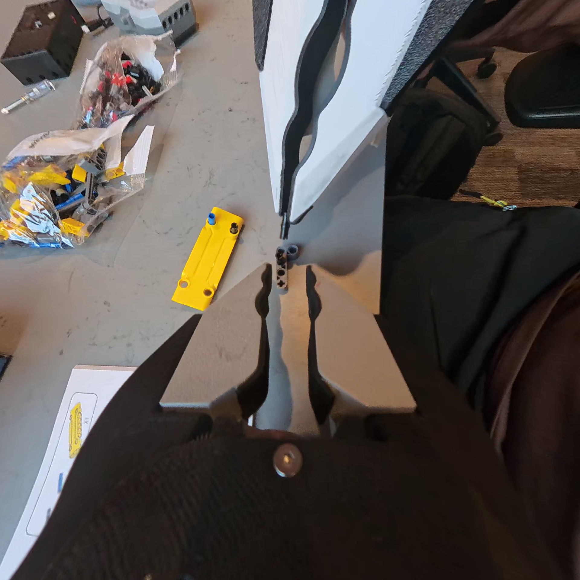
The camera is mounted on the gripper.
### what's the real distance the yellow panel near x=208, y=256 to the pin near x=284, y=225
Use centimeters. Round it.
6 cm

### Compute the norm of the vector from the black box near x=40, y=40 to the spot at pixel x=413, y=330. Use centimeters. Round it.
50 cm

### Next, the distance between the spot at pixel x=459, y=298 and the spot at pixel x=217, y=393. Use centimeters. Round it.
25 cm

### Determine whether the black box near x=40, y=40 or the pin near x=284, y=225 is closer to the camera.
The pin

### Work out how far the yellow panel near x=208, y=256 is from the camera's viewpoint. Use centimeters. Round it.
17 cm

### Measure the straight-line distance from the spot at pixel x=536, y=175 to the spot at pixel x=27, y=268. Use centimeters. Round it.
140 cm

### Tell me if the spot at pixel x=413, y=330 is beyond 40 cm from the camera. Return a boolean.
False

### Can you measure the spot at pixel x=233, y=101 to the spot at pixel x=357, y=529 in centimeters? Round it.
30 cm

